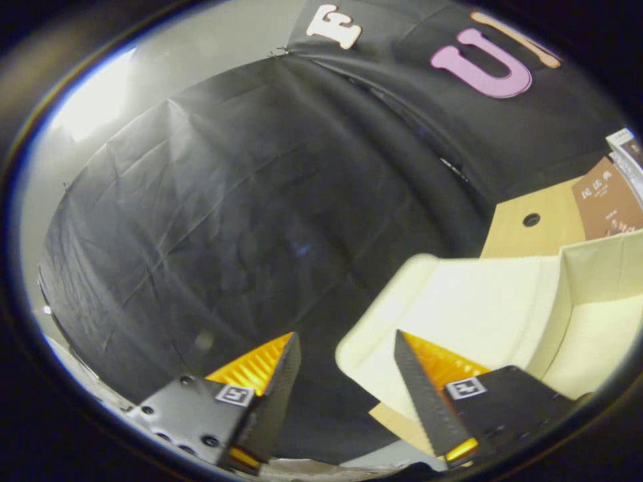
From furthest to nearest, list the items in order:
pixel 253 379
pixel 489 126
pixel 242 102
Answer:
pixel 242 102, pixel 489 126, pixel 253 379

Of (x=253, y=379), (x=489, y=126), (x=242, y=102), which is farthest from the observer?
(x=242, y=102)

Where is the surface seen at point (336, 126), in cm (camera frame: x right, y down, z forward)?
(3.7, -42.9, 62.4)

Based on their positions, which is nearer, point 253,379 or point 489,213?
point 253,379

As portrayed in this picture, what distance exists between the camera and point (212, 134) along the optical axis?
1.753ft

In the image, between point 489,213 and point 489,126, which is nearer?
point 489,126

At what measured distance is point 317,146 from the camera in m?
0.600

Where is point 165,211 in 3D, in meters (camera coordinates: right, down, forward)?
(-0.431, -0.095, 0.485)

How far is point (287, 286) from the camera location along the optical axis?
523 mm

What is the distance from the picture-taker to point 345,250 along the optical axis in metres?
0.570

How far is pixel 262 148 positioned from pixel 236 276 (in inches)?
16.01

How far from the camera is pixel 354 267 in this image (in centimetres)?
56.7

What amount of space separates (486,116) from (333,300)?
82.4cm

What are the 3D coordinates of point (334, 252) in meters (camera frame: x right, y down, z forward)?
(0.033, 0.034, 0.561)

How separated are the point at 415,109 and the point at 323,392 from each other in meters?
1.126

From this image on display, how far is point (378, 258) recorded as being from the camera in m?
0.585

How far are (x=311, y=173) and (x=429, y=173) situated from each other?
0.397 metres

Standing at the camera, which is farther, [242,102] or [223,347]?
[242,102]

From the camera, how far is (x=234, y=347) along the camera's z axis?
470 mm

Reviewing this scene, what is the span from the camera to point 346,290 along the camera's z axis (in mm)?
551

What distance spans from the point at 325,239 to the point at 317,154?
0.288 m

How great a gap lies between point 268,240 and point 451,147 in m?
0.724

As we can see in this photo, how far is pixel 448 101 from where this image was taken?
1.666 feet
